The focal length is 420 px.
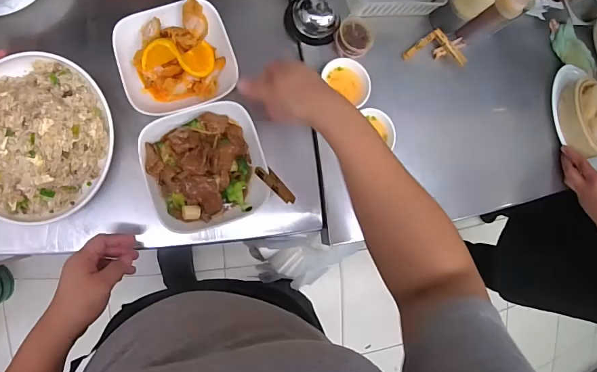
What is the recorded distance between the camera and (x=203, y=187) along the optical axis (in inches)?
19.24

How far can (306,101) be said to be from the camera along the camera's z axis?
0.42 meters

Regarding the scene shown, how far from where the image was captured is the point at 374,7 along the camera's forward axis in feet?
1.91

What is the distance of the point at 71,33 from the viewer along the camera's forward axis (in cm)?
50.7

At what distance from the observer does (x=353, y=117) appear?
0.42 meters

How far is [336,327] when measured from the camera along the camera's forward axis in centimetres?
146.5

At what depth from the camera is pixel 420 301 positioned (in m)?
0.38

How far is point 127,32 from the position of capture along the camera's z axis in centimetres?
48.9
